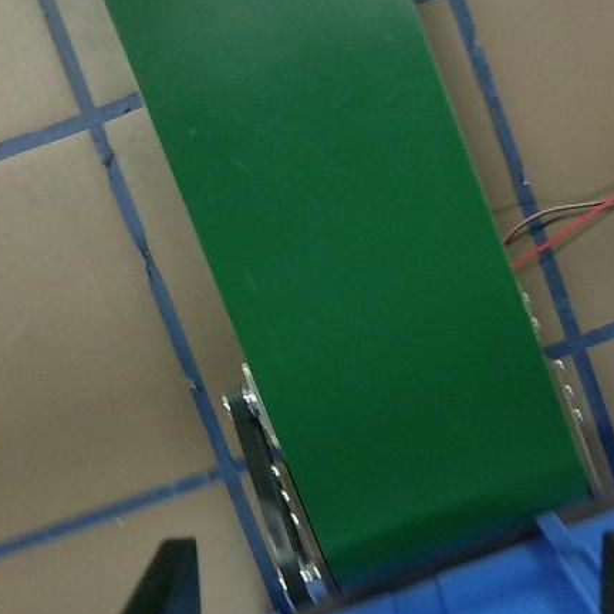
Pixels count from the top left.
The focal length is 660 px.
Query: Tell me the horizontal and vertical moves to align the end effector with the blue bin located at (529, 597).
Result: right 8.7 cm / down 11.5 cm
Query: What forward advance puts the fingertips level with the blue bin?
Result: 18.9 cm
